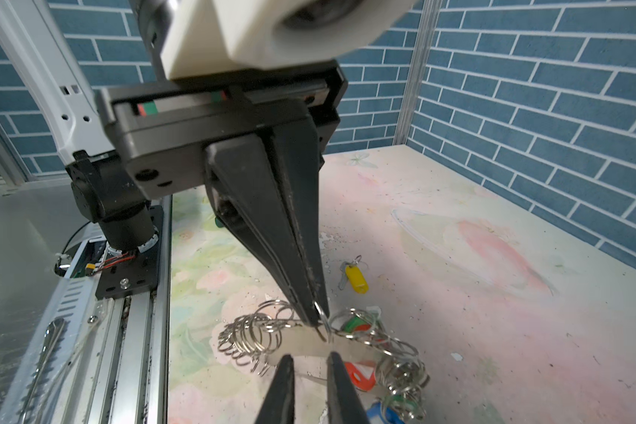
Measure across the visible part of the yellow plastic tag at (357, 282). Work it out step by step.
Actual size ~ 4.5 cm
Endpoints: (349, 264), (363, 293)
Size in the image = sqrt((363 - 349)**2 + (293 - 264)**2) = 32 px
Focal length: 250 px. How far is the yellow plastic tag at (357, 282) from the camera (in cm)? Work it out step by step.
Depth = focal length * actual size / size in the image = 250 * 4.5 / 32 = 35.2 cm
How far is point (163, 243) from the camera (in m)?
0.42
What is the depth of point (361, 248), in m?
0.43
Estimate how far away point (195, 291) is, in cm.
34.6
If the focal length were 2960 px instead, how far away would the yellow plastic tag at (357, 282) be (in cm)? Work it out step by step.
Depth = focal length * actual size / size in the image = 2960 * 4.5 / 32 = 416.2 cm
